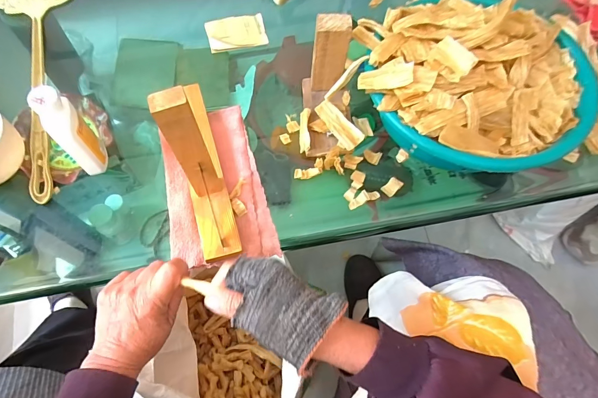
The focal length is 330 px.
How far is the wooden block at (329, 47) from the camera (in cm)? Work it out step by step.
Edges: (335, 13), (327, 90)
Real span ≈ 10.2 cm
Span in the image = sqrt((335 - 327)^2 + (90 - 13)^2) = 77 px
Distance from the camera = focal length * real span / span in the image = 330 * 10.2 / 77 = 43.7 cm
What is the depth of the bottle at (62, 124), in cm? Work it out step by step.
Edges: (32, 88), (105, 171)
Real span ≈ 13.3 cm
Span in the image = sqrt((105 - 32)^2 + (171 - 88)^2) = 111 px
Distance from the camera = focal length * real span / span in the image = 330 * 13.3 / 111 = 39.5 cm
